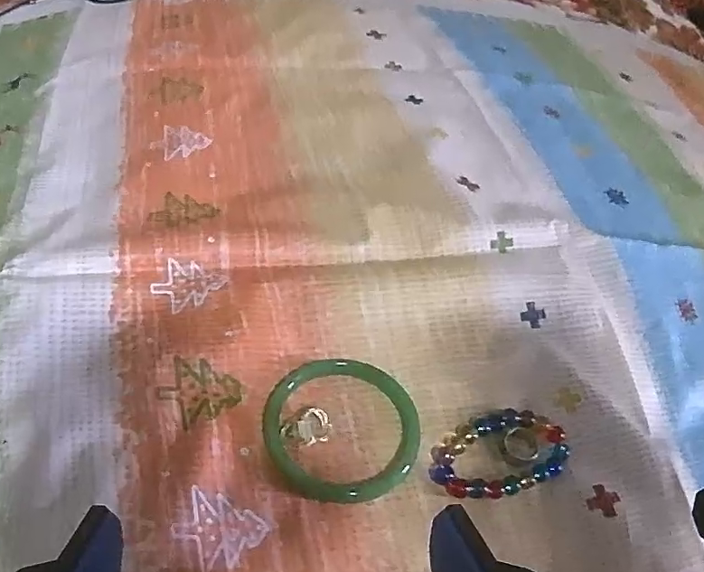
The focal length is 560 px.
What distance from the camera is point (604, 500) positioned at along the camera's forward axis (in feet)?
0.815

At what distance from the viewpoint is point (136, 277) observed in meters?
0.286

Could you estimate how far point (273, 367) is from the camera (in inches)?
10.53

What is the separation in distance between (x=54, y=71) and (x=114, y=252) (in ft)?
0.791

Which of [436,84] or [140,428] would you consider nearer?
[140,428]

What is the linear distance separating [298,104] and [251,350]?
227mm

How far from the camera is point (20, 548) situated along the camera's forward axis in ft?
0.597

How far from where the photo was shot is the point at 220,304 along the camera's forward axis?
0.936 feet

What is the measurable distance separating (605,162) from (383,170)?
0.218 m

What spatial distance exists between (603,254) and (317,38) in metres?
0.321

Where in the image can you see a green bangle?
(340,430)

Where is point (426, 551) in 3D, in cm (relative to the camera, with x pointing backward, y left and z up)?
(-22.2, -3.5, -11.4)

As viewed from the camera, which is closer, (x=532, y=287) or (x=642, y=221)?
(x=532, y=287)

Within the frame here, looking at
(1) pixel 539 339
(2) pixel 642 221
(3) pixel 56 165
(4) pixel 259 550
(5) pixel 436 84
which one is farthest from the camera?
(5) pixel 436 84

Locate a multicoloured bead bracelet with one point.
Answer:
(500, 456)

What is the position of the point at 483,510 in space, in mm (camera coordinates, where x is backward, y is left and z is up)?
(-240, -64, -102)

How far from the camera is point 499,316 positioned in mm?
312

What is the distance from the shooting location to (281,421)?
0.819ft

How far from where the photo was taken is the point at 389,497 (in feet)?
0.777
